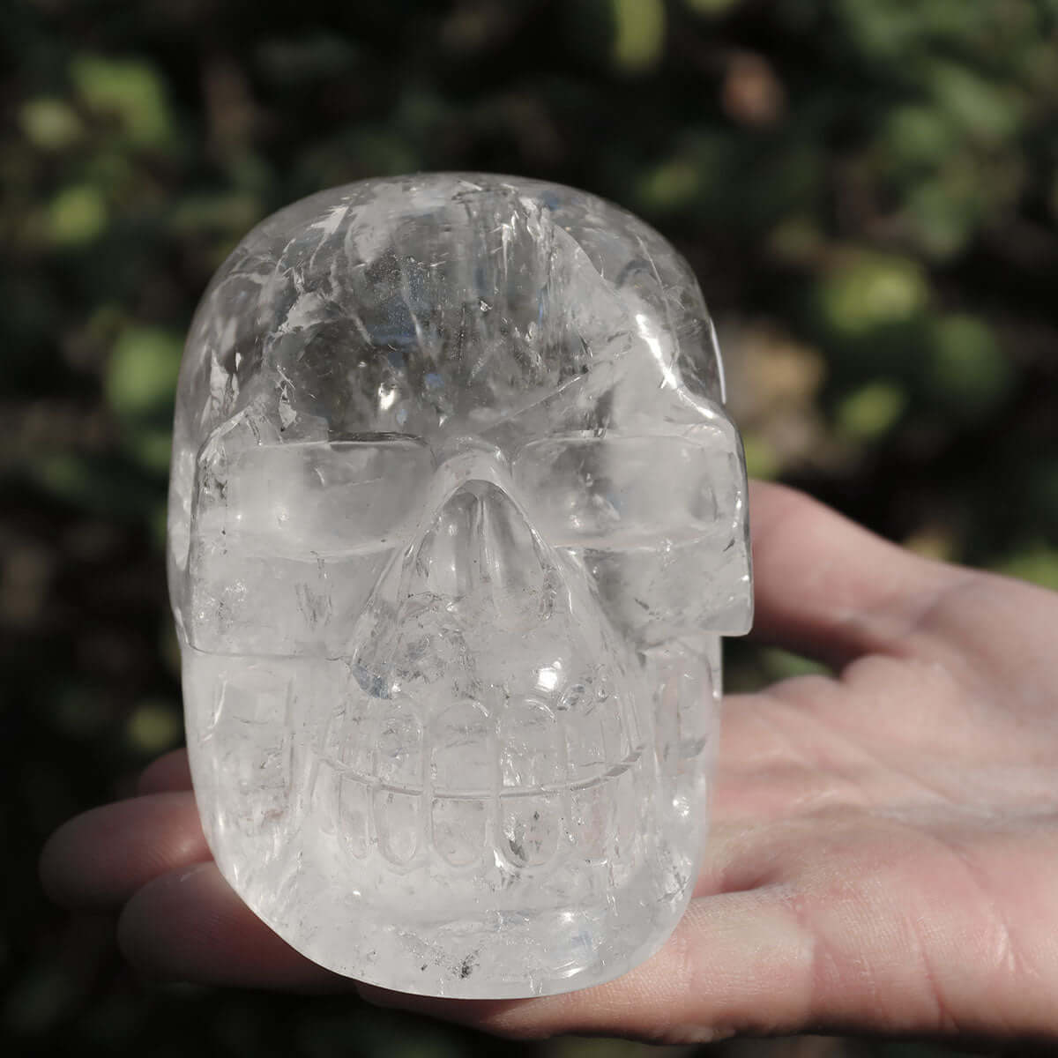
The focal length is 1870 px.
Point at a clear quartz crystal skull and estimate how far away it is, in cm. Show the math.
Pixel: (455, 581)
Edges: (443, 175), (467, 994)
Size in pixels = sqrt((467 - 443)^2 + (994 - 175)^2) = 819 px
Physical size ≈ 10.5 cm
Distance from the camera = focal length * physical size / size in pixels = 1870 * 10.5 / 819 = 24.0 cm
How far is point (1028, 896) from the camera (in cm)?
24.8
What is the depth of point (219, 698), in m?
0.248
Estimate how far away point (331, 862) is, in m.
0.236
